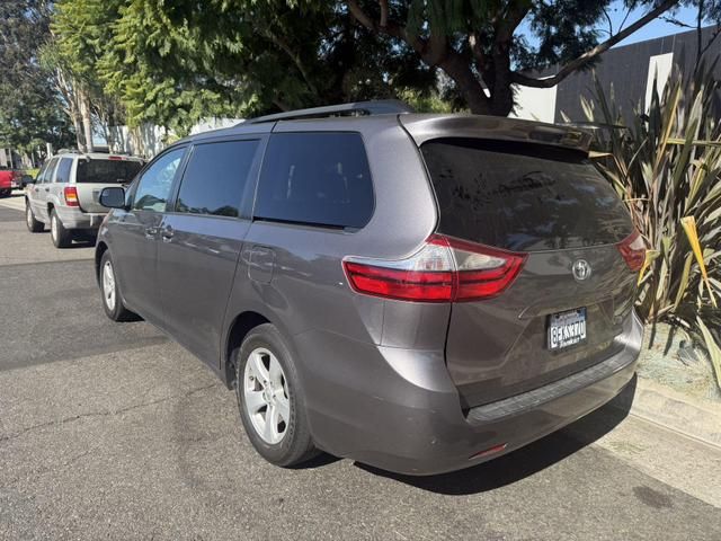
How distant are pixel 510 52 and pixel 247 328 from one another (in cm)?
720

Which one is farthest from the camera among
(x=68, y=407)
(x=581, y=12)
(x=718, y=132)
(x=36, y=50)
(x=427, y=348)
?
(x=36, y=50)

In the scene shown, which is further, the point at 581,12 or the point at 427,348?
the point at 581,12

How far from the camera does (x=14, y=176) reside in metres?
28.9

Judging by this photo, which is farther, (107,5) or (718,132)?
(107,5)

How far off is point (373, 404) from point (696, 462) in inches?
82.5

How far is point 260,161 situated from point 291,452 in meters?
1.60

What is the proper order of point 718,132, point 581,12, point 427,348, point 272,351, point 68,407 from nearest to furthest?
point 427,348 → point 272,351 → point 68,407 → point 718,132 → point 581,12

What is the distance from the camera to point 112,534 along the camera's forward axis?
238 centimetres

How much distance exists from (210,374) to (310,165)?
2063 millimetres

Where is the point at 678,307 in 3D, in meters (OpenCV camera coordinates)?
(2.41, 0.28, 4.14)

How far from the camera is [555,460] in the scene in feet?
10.0

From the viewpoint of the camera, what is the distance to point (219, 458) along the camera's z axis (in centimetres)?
298

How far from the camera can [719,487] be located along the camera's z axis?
9.37 ft

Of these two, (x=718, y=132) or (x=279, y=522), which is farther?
(x=718, y=132)

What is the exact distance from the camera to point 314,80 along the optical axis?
9.71 meters

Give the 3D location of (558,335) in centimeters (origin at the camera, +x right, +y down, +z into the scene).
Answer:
(90, 29, 248)

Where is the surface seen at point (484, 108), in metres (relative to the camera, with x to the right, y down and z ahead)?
(1.69, -2.20, 7.45)

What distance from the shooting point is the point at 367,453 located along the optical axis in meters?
2.33

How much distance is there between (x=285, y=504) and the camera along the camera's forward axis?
8.55 feet

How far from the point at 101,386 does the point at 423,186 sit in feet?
9.67

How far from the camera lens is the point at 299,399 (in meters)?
2.57

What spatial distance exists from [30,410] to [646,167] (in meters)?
4.87
